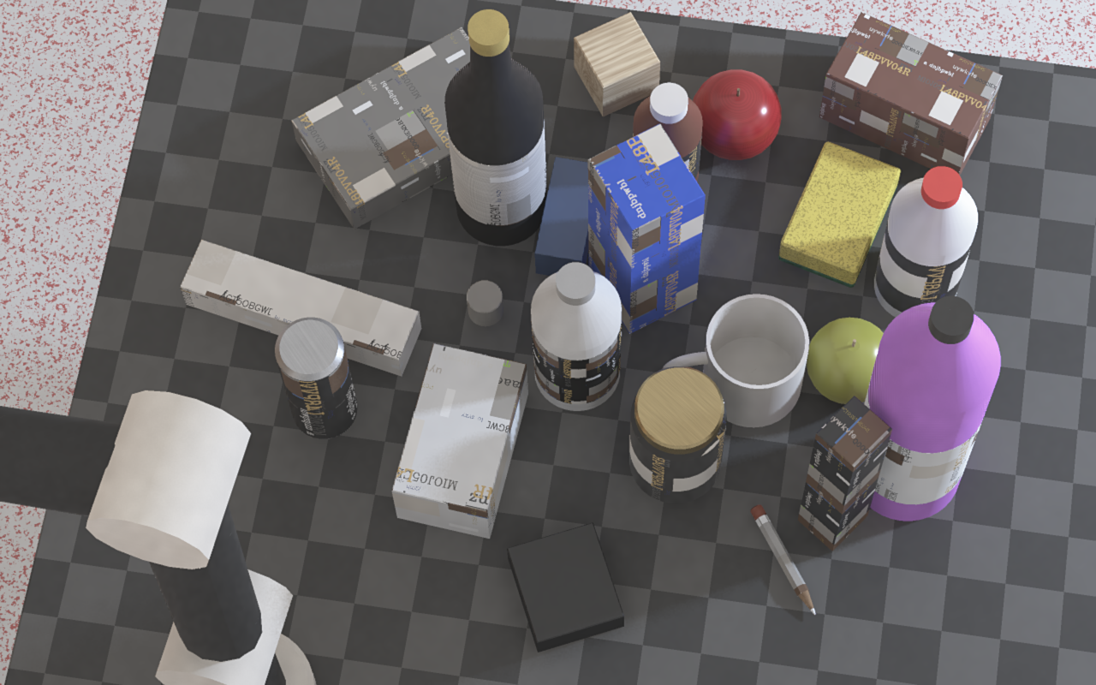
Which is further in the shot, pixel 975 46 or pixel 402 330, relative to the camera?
pixel 975 46

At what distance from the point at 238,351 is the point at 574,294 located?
1.089 feet

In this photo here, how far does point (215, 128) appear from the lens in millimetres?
2289

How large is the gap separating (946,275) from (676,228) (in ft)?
0.747

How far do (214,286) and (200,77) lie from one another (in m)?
0.216

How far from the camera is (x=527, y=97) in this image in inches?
81.13

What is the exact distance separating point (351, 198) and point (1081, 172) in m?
0.609

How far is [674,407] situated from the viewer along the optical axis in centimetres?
205.2

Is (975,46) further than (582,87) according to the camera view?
Yes

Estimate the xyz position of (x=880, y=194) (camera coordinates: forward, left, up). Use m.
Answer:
(2.219, -0.273, 0.121)

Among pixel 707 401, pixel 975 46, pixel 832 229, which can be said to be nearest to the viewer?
pixel 707 401

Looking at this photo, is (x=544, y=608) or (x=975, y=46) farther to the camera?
(x=975, y=46)

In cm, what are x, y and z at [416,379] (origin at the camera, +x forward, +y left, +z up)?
(219.8, 10.7, -3.0)

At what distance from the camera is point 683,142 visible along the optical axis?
2.170m

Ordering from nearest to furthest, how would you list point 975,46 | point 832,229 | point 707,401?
1. point 707,401
2. point 832,229
3. point 975,46

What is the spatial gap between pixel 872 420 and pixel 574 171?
0.387 meters

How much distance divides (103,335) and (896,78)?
0.682m

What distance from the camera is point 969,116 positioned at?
2194 millimetres

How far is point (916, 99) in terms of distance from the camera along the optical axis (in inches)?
86.63

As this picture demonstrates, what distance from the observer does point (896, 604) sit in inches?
83.39

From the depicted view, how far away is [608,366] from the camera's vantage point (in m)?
2.125

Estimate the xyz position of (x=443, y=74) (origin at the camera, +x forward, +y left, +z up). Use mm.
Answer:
(2261, 88, 224)

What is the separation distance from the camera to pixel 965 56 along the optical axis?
230.4 cm
